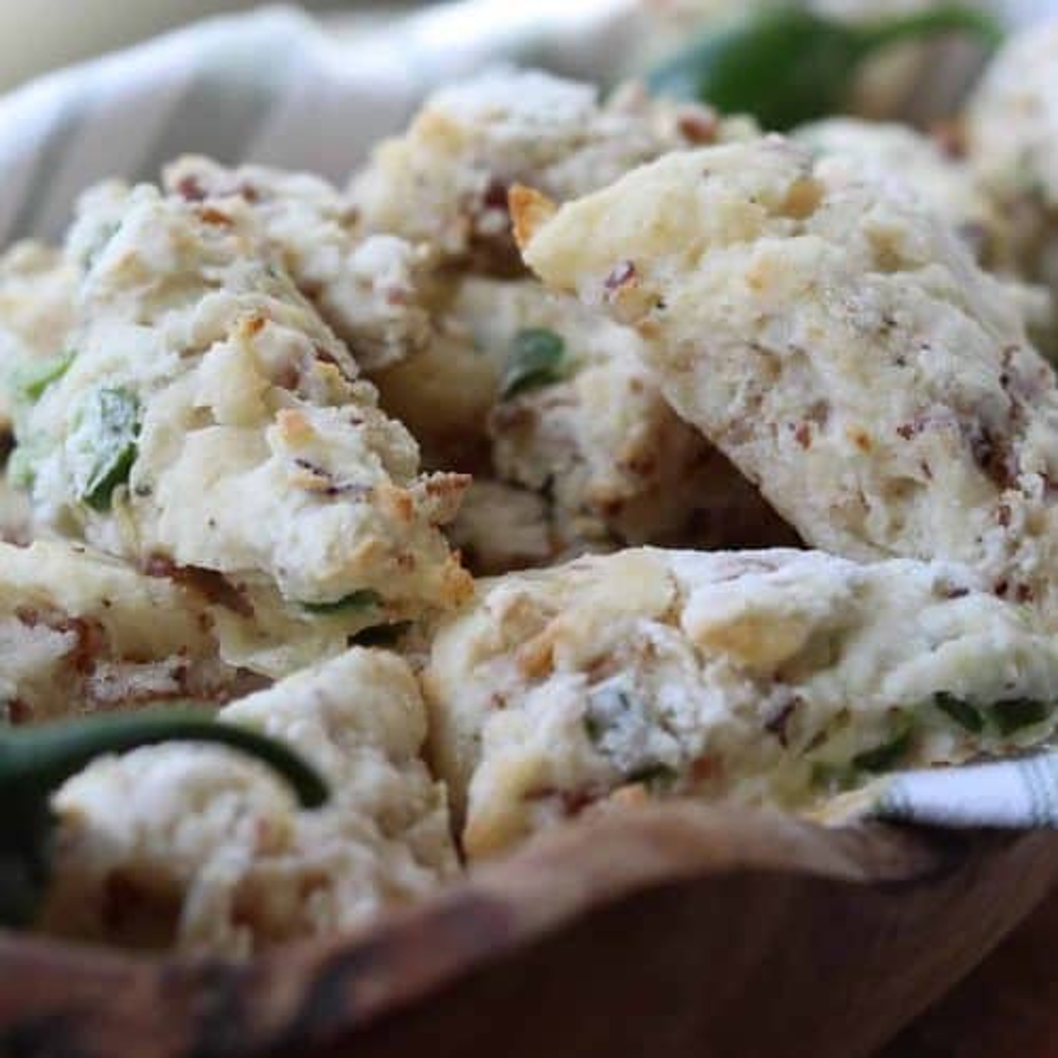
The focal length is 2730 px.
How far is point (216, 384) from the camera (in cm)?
41.6
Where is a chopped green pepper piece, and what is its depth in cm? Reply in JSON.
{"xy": [102, 443], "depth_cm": 42.4}
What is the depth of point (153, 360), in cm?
42.5
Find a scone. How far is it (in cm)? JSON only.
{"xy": [229, 428], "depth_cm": 41.4}
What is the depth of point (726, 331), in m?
0.428
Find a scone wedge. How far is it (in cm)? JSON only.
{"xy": [250, 828], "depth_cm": 35.1}
